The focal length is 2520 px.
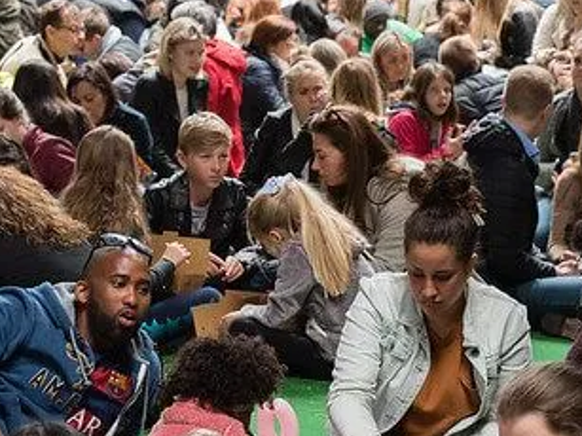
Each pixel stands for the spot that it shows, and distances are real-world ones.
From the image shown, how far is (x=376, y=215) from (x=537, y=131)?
5.15 feet

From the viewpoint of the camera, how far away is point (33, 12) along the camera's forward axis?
20.0 metres

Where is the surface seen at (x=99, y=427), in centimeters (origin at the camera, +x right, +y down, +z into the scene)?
(-58, 64, 773)

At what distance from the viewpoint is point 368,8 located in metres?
18.6

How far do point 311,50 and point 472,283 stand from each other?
657 centimetres

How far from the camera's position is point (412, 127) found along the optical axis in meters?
12.7

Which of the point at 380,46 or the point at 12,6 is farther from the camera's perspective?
the point at 12,6

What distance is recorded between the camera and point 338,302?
9995 mm

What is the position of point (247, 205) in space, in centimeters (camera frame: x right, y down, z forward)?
(-19, -5, 1095)

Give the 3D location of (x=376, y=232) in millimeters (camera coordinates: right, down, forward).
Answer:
(352, 59, 10425)

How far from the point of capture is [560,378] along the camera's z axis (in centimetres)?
523

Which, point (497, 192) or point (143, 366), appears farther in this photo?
point (497, 192)

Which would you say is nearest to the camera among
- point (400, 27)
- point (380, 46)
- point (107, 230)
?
point (107, 230)

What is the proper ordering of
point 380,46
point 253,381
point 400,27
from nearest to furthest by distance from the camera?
point 253,381, point 380,46, point 400,27

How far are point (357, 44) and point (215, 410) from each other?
10243 mm

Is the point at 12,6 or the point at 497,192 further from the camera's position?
the point at 12,6

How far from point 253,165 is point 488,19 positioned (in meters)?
5.99

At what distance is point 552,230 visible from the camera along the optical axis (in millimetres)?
11764

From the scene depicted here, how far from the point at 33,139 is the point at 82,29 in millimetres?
4418

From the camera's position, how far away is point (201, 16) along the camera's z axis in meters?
17.1

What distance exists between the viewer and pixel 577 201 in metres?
11.4

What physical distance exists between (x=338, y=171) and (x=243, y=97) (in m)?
4.12

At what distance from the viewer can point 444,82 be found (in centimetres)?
1264
